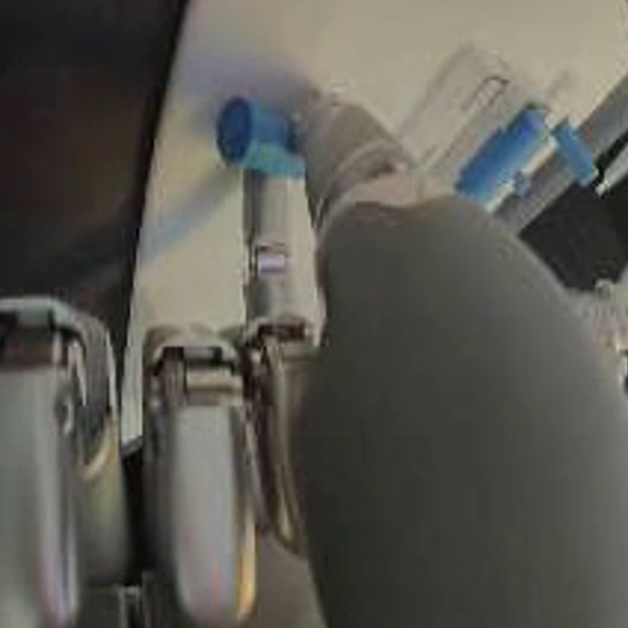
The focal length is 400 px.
The estimated depth of the surface at [570, 96] from the camera is 23 cm.
The estimated depth of the surface at [108, 122] from the camera is 9 cm.
The estimated depth of the surface at [312, 93] from the camera is 11 cm.
The estimated depth of the surface at [42, 90] from the camera is 7 cm.
